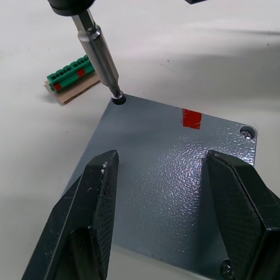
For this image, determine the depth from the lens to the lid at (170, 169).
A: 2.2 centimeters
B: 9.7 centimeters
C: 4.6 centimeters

B

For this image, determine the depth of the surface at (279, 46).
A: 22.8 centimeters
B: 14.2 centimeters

A

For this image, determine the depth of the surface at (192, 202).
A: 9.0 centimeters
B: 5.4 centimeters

A

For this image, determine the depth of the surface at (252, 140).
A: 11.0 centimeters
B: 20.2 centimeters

A

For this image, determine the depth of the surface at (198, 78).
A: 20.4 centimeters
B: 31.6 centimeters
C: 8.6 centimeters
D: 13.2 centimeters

A

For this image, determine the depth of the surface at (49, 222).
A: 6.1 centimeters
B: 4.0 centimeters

A

